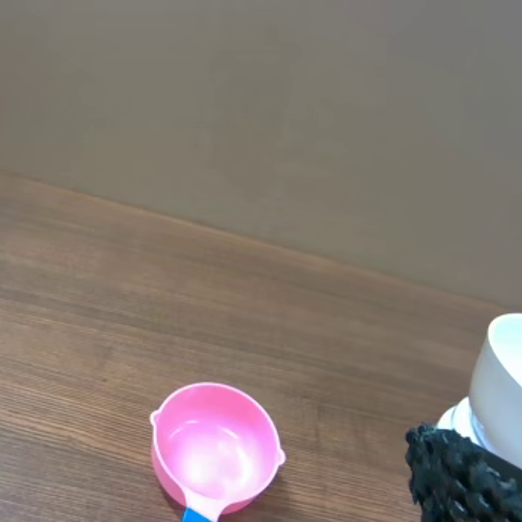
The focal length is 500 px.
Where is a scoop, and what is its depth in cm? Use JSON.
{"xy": [216, 454], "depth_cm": 30.9}
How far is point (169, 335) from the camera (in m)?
0.413
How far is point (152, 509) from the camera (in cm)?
27.1
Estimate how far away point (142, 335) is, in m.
0.404
